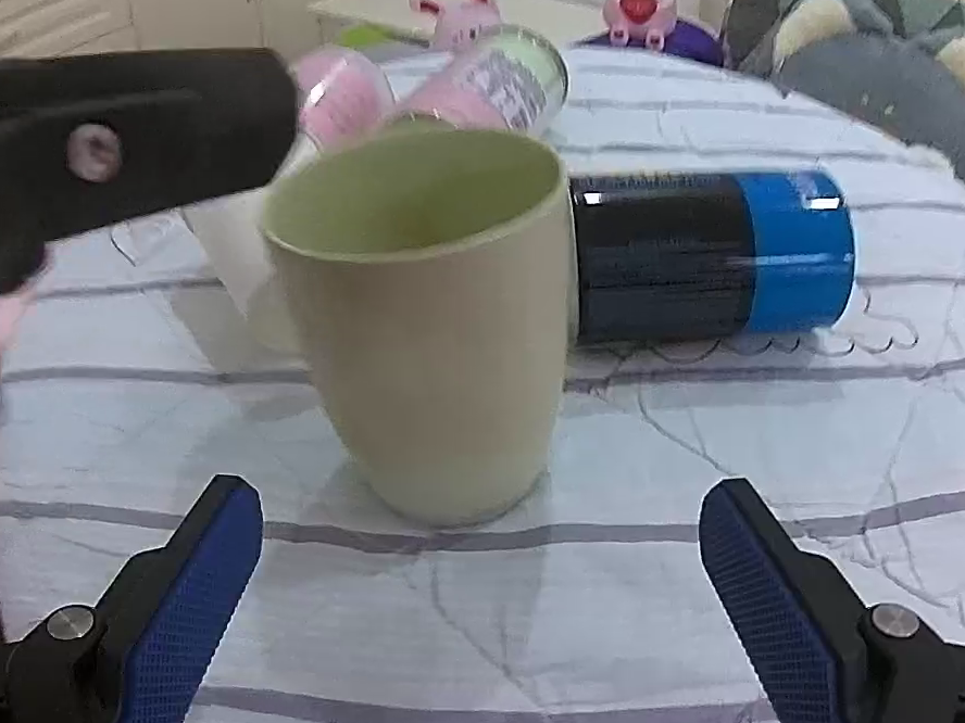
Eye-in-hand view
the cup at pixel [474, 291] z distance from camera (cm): 14
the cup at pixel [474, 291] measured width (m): 0.07
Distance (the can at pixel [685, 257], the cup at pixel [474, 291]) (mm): 108
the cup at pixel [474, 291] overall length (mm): 117
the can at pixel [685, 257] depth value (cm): 22
